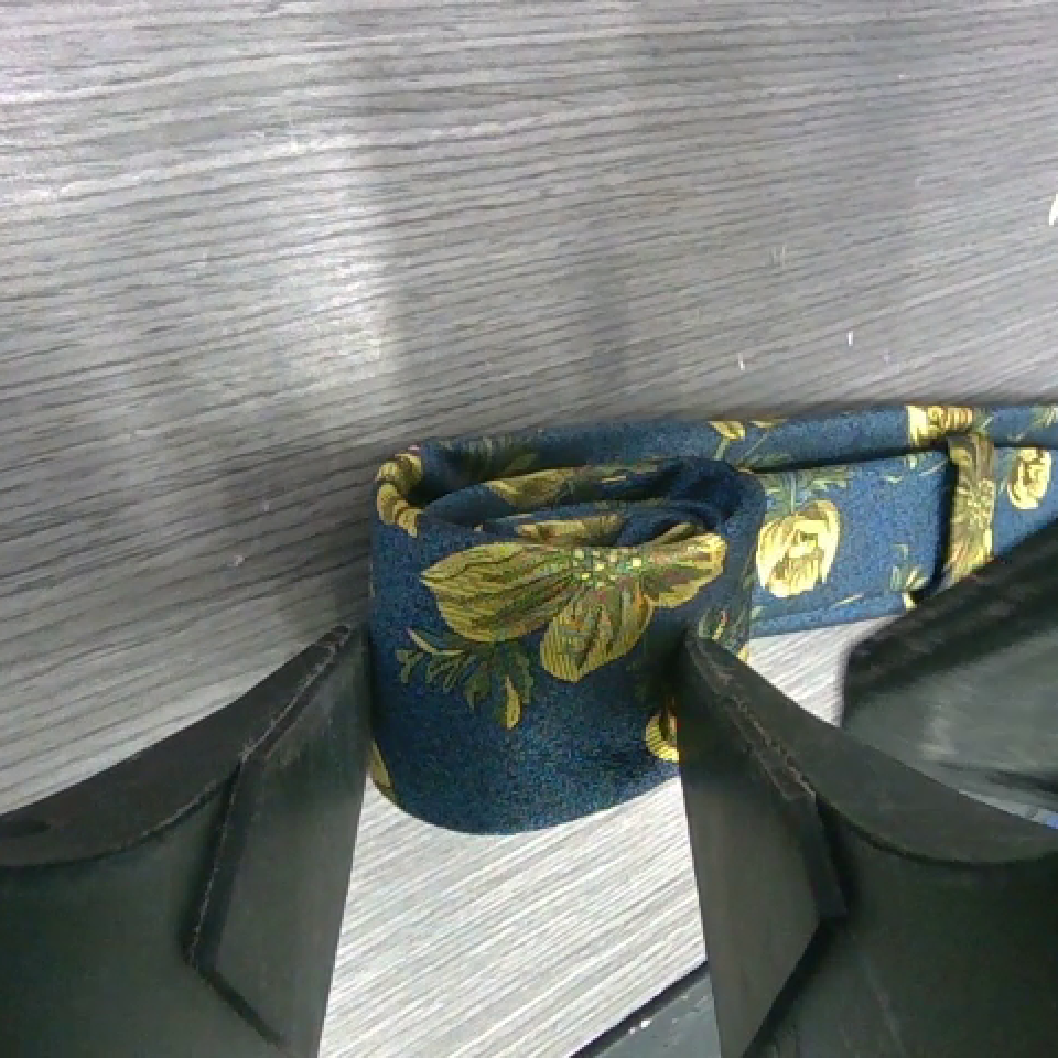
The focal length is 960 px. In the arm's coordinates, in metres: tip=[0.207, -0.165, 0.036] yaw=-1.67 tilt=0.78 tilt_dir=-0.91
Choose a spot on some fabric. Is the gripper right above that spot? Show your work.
Fabric: at (585, 541)
Going straight down, the gripper lands at: (519, 649)
Error right in the image ≈ 0.004 m
Error up in the image ≈ 0.020 m
Image right, in the arm's axes = (cos(yaw), sin(yaw)) = (cos(-1.67), sin(-1.67)) = (-0.099, -0.995)
Image up, in the arm's axes = (-sin(yaw), cos(yaw)) = (0.995, -0.099)
Move = error right × image right + error up × image up = 0.004 × (-0.099, -0.995) + 0.020 × (0.995, -0.099) = (0.020, -0.006) m
New position = tip + move = (0.207, -0.165) + (0.020, -0.006) = (0.227, -0.171) m
Length of the move = √(0.020² + (-0.006)²) = 0.021 m
Lined up (within 0.02 m)? 0.021 ≥ 0.02, so no
